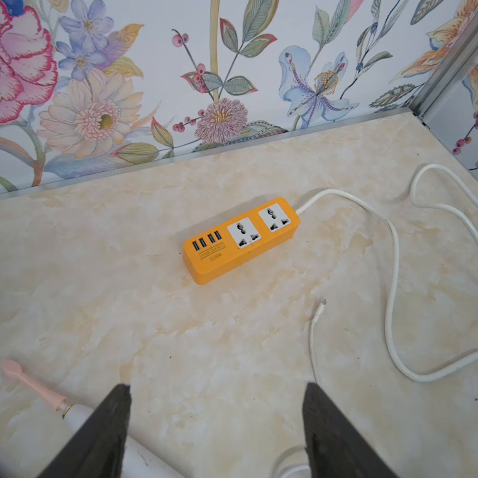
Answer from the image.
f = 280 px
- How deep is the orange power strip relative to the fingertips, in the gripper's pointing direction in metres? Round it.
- approximately 0.24 meters
